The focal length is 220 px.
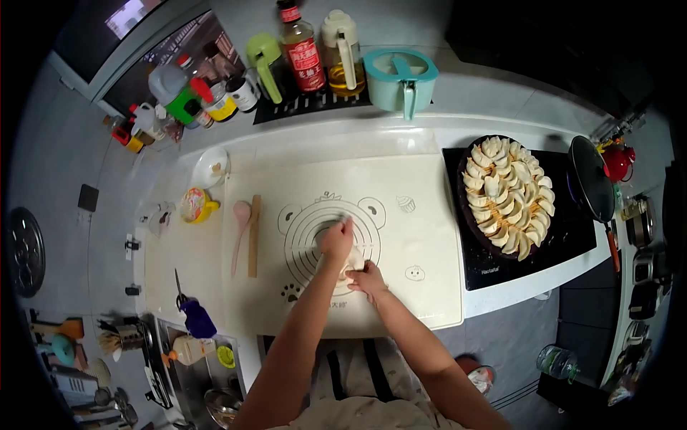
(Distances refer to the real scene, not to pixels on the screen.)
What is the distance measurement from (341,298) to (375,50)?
1.975 ft

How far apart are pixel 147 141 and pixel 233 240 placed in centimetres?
60.4

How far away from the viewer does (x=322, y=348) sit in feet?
2.15

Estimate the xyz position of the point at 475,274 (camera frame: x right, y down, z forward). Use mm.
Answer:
(370, 161, 525)

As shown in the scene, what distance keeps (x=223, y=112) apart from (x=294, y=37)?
351 mm

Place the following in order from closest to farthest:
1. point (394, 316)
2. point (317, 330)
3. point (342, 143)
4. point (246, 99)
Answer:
point (317, 330)
point (394, 316)
point (246, 99)
point (342, 143)

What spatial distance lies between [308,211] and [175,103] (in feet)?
1.80

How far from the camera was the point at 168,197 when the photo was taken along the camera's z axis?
69.6cm

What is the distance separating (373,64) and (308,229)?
0.45 metres

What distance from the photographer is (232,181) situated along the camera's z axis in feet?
2.21

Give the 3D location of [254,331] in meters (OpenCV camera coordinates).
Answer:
(-0.267, 0.342, 0.555)

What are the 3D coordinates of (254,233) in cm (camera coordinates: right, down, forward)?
(-25.9, 4.8, 60.7)

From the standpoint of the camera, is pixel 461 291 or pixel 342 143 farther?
pixel 342 143

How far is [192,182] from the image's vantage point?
2.206 feet

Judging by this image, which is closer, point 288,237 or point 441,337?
point 288,237

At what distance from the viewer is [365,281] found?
47.9 centimetres

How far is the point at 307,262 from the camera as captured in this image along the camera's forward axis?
0.59 meters

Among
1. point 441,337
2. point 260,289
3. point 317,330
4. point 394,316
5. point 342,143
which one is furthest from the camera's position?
point 441,337

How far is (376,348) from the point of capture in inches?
22.31

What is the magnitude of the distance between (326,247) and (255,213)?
0.26m

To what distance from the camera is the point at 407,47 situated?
0.36m

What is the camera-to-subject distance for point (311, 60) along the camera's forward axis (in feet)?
1.12
